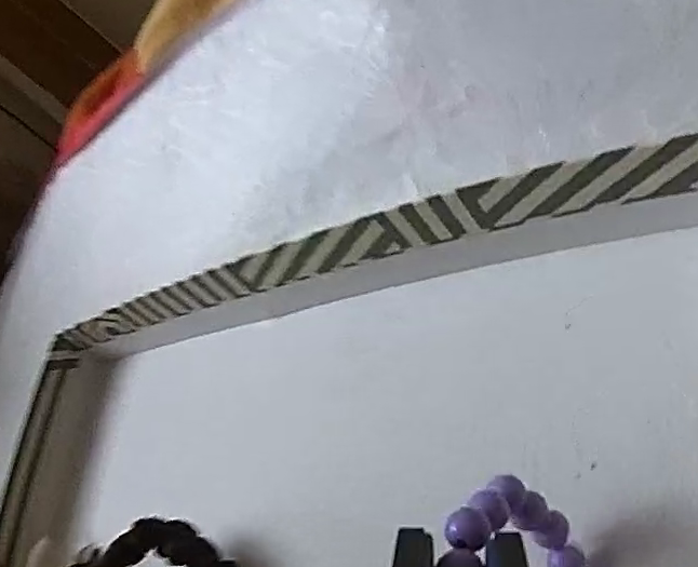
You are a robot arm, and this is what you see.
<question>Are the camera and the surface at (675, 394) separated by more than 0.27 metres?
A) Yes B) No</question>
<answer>B</answer>
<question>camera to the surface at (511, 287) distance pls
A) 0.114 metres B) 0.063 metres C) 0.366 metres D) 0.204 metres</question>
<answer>D</answer>
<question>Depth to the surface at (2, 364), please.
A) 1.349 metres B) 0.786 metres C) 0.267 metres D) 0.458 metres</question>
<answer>D</answer>
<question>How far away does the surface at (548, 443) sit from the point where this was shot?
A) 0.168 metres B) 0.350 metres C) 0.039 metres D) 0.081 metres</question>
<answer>A</answer>
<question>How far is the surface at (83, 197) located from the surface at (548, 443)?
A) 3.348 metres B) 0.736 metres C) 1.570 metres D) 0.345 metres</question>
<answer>D</answer>
